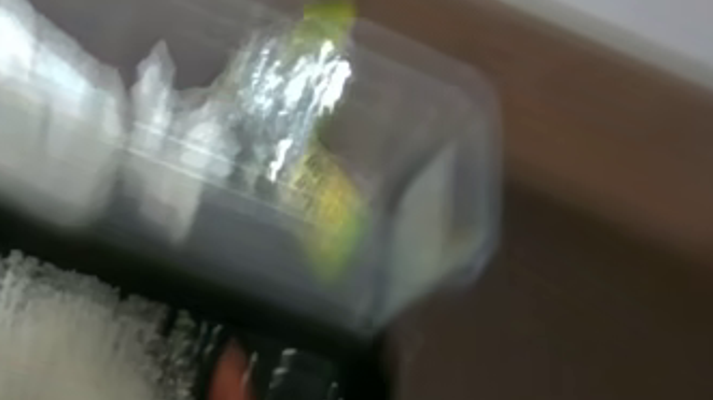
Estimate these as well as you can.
Q: Find the difference in distance from the camera, pixel x=576, y=35 versus pixel x=408, y=222.
A: Around 256mm deeper.
Q: Depth-wise, pixel x=37, y=364 or pixel x=664, y=373: which comes first?
A: Pixel x=37, y=364 is nearer the lens.
Q: Give me the depth of pixel x=563, y=233.
A: Roughly 500mm from the viewpoint.
Q: Distance from pixel x=664, y=373 to pixel x=408, y=222?
A: Just about 188mm.
Q: Next: pixel x=5, y=317 or pixel x=627, y=353, which is closer to the camera?
A: Going with pixel x=5, y=317.
